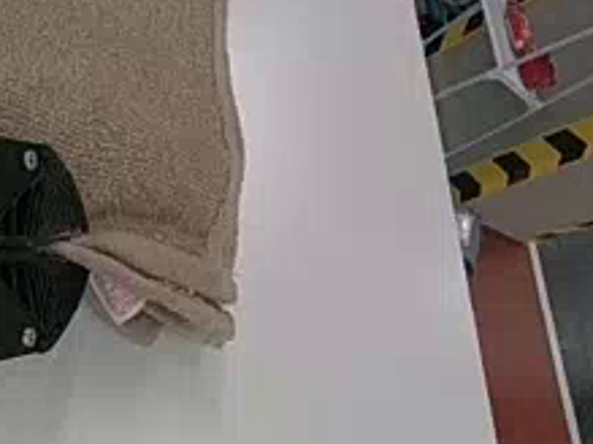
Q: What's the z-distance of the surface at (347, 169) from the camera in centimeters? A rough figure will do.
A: 36
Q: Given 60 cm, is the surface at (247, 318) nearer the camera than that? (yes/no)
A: Yes.
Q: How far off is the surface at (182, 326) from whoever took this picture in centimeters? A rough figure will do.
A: 23
